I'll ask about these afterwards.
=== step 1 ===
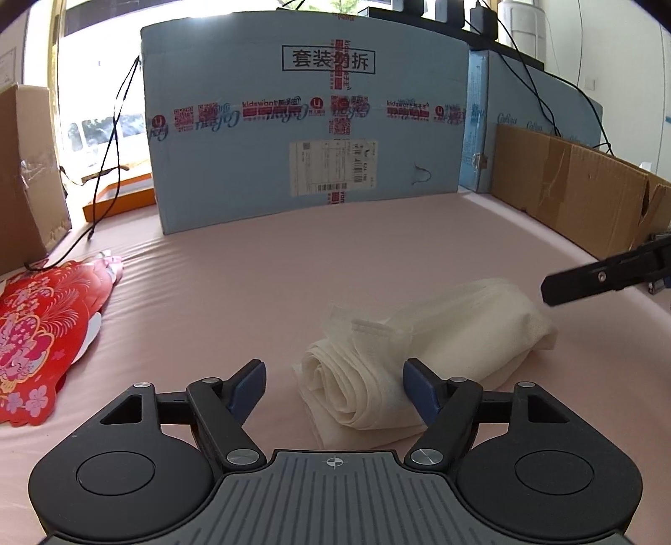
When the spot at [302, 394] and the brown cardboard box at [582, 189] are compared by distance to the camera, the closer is the spot at [302, 394].
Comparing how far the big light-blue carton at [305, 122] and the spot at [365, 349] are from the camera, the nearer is the spot at [365, 349].
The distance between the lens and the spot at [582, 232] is 0.34 m.
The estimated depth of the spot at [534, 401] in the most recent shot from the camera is 0.08 m.
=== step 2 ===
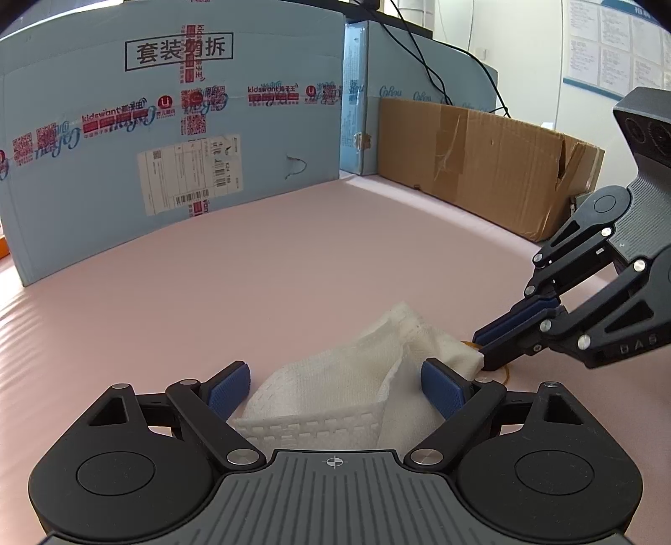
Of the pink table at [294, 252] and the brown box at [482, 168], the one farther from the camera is the brown box.
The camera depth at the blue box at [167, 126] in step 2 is 0.28 m.
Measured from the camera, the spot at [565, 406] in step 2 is 0.07 m away.
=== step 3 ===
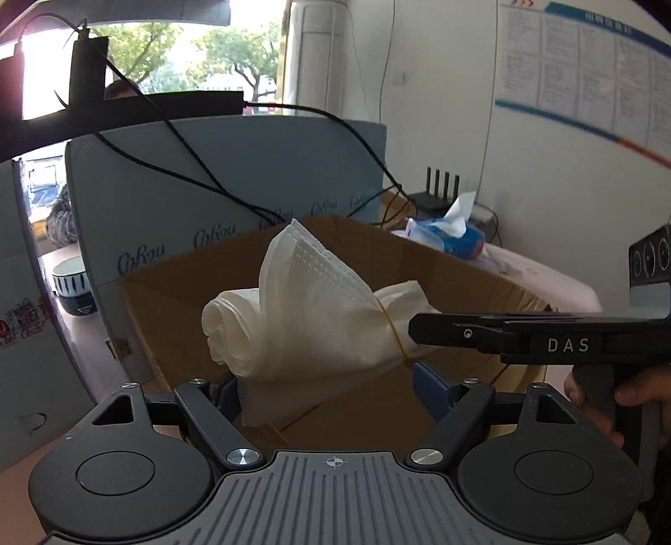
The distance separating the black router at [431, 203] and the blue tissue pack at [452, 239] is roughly 1.27 m.
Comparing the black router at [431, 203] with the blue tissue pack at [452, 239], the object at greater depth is the black router.
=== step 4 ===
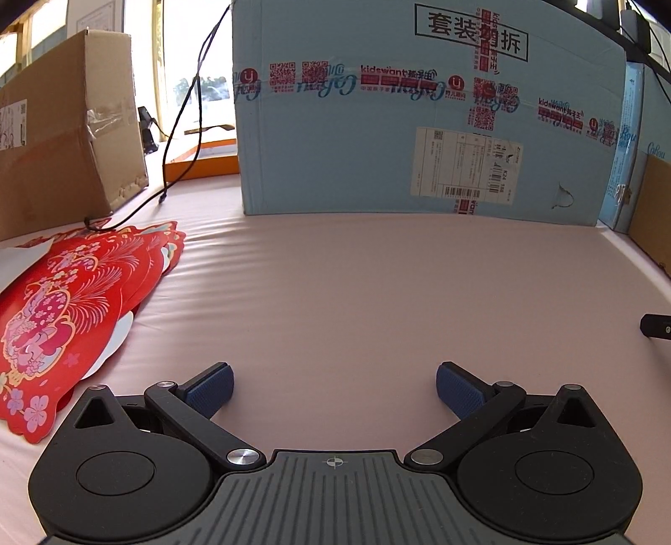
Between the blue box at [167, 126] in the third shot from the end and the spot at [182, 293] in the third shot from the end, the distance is 0.21 m.
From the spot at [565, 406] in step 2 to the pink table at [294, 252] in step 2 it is 0.25 m.
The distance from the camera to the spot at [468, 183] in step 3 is 1.72 m.
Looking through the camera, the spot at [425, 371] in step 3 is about 0.14 m away.
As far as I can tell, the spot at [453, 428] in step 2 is 0.07 m from the camera.
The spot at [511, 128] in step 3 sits 1.42 m from the camera.
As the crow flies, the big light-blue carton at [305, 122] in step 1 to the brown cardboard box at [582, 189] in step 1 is 0.40 m.
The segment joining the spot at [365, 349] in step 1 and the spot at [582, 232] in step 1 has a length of 0.42 m.
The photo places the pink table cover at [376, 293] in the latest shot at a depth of 0.22 m.
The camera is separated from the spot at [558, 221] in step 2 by 0.32 m.
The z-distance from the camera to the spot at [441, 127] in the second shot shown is 0.38 m.
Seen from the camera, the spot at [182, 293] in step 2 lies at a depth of 0.23 m.
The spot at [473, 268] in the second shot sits 0.28 m from the camera.
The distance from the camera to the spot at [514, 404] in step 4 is 0.08 m.
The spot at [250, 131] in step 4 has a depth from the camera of 0.27 m.
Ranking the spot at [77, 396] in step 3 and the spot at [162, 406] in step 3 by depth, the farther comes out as the spot at [77, 396] in step 3.
